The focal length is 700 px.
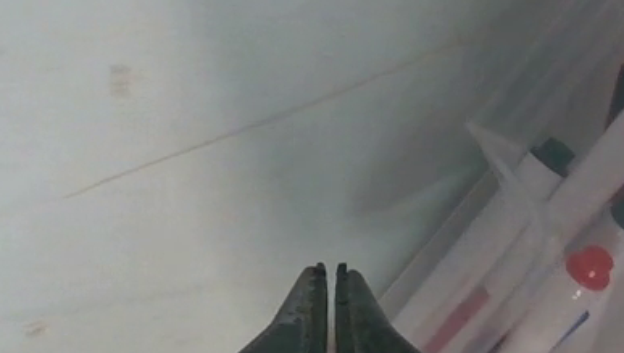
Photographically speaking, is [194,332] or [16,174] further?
[194,332]

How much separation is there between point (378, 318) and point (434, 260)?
0.066 metres

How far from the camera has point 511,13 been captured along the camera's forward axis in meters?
0.143

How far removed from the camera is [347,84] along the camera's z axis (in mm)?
141

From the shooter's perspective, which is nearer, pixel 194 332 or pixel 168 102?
pixel 168 102

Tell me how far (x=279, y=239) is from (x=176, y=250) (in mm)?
23

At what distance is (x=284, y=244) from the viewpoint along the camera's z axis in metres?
0.162

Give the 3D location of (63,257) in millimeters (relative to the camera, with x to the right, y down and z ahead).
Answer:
(-51, 17, 145)

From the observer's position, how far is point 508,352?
5.76 inches

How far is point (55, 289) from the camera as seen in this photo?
5.88 inches

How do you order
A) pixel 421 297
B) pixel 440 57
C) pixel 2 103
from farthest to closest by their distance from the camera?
pixel 421 297
pixel 440 57
pixel 2 103

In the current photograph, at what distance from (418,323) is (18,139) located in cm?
9.5

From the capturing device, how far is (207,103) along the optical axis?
0.135 m

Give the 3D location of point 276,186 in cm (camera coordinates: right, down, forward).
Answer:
(-0.8, 0.2, 15.1)

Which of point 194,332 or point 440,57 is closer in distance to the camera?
point 440,57

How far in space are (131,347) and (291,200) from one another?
0.053m

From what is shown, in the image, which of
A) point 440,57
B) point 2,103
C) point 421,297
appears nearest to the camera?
point 2,103

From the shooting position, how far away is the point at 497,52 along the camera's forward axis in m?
0.148

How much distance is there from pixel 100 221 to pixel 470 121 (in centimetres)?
8.3

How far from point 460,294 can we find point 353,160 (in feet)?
0.126

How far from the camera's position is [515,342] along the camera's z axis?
14.5 centimetres

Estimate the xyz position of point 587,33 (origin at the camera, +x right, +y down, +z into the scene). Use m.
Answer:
(0.061, -0.032, 0.152)

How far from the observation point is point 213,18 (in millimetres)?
125
